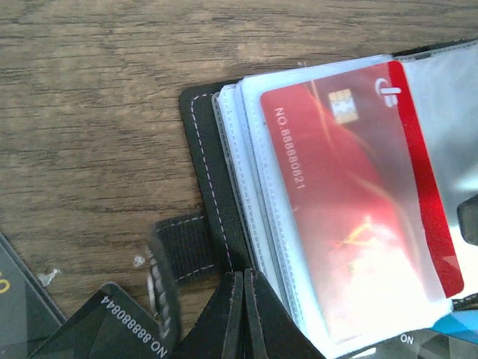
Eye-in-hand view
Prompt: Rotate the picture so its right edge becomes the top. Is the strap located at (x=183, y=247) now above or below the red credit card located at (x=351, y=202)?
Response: below

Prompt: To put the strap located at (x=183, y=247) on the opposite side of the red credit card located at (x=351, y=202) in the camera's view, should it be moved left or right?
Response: right

